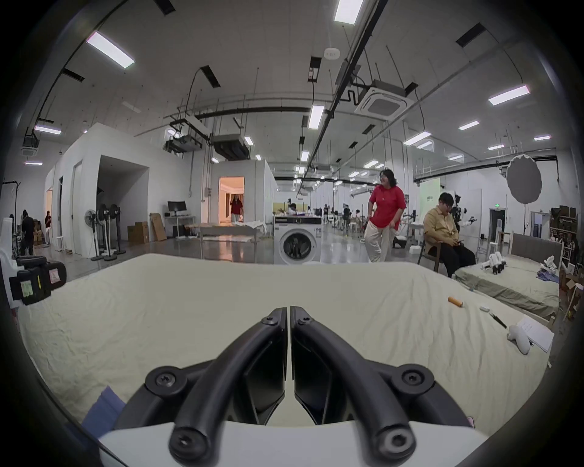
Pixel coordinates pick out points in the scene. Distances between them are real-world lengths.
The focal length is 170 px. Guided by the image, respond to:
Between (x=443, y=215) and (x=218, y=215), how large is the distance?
23.964 ft

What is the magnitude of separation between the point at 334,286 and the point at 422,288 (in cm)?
43.1

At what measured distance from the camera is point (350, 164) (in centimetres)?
836.7

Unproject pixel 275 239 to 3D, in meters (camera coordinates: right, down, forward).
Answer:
(-0.204, 0.072, 2.125)

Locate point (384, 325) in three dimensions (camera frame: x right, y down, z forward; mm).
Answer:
(271, 272, 418)

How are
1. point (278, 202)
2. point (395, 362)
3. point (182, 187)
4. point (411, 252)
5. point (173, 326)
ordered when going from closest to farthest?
point (395, 362) → point (173, 326) → point (411, 252) → point (182, 187) → point (278, 202)

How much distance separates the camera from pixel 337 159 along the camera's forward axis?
8800 millimetres

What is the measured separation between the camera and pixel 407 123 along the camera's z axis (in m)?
5.664

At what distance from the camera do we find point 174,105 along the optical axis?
177.95 inches

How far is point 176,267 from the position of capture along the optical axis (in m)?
0.847

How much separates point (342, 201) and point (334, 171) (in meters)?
1.805

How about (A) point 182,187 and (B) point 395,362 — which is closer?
(B) point 395,362

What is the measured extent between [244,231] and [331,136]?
8406 mm

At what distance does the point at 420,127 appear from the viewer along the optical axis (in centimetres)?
555.1

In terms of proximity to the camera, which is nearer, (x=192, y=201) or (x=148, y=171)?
(x=148, y=171)

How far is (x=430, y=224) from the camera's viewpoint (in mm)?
1765

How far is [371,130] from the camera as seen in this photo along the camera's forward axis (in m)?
7.084

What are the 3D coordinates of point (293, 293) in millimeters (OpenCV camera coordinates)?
(6, 236, 657)

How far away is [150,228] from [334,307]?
589.1 cm

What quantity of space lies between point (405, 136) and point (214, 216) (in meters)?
9.215

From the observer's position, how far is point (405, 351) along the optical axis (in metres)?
0.298

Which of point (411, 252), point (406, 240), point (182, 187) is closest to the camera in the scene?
point (411, 252)

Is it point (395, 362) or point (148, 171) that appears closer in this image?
point (395, 362)
